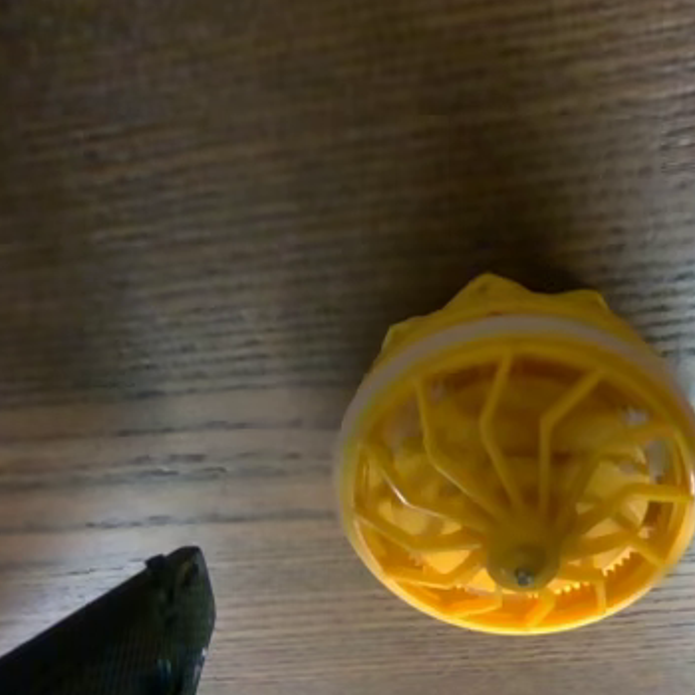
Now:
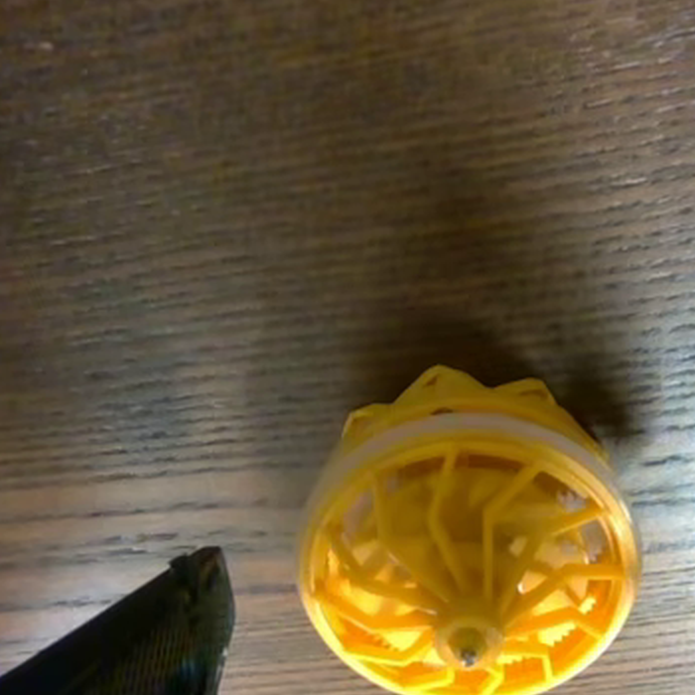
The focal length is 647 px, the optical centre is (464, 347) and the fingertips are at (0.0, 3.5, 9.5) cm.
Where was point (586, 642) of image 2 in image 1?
[644, 569]
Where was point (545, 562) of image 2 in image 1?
[604, 481]
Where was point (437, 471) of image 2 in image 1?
[489, 379]
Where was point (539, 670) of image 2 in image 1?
[591, 598]
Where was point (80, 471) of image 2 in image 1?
[107, 388]
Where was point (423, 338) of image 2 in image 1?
[472, 244]
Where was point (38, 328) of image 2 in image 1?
[55, 233]
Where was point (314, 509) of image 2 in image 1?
[354, 419]
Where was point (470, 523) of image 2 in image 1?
[525, 436]
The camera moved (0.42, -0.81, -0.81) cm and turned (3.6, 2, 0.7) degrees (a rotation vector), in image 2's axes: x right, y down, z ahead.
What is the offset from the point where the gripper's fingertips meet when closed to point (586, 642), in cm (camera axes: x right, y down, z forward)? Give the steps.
In image 1: (644, 569)
Lens distortion: small
With the camera's turn undone = (644, 569) rotated by (-3.6, -2, -0.7) degrees = (627, 611)
Shift in x = 627 - 586 = 41 px
Pixels from centre = 627 - 464 = 163 px
Depth = (focal length * move right - pixels from centre * move ahead) / shift = (647 * 0.42 - 163 * (-0.81)) / 41 = (271.74 - (-132.03)) / 41 = 403.77 / 41 = 9.8 cm
Right of the camera = (x - centre x) * depth / focal length = (586 - 464) * 9.8 / 647 = 1.8 cm
Down from the camera = (y - centre y) * depth / focal length = (642 - 347) * 9.8 / 647 = 4.5 cm
From the fingertips = (right, down, depth) - fingertips = (1.8, 4.5, 9.8) - (0.0, 3.5, 9.5) = (1.8, 1.0, 0.3) cm
Between the fingers? maybe
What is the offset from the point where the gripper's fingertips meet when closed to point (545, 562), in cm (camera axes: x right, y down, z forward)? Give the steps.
In image 1: (604, 481)
Lens distortion: small
With the camera's turn undone = (604, 481) rotated by (-3.6, -2, -0.7) degrees = (584, 521)
Shift in y = 521 - 562 = -41 px
Pixels from centre = 521 - 347 = 174 px
Depth = (focal length * move down - pixels from centre * move ahead) / shift = (647 * (-0.81) - 174 * (-0.81)) / (-41) = (-524.07 - (-140.94)) / (-41) = -383.13 / (-41) = 9.3 cm
Right of the camera = (x - centre x) * depth / focal length = (545 - 464) * 9.3 / 647 = 1.2 cm
Down from the camera = (y - centre y) * depth / focal length = (562 - 347) * 9.3 / 647 = 3.1 cm
From the fingertips = (right, down, depth) - fingertips = (1.2, 3.1, 9.3) - (0.0, 3.5, 9.5) = (1.2, -0.4, -0.2) cm
Between the fingers? yes
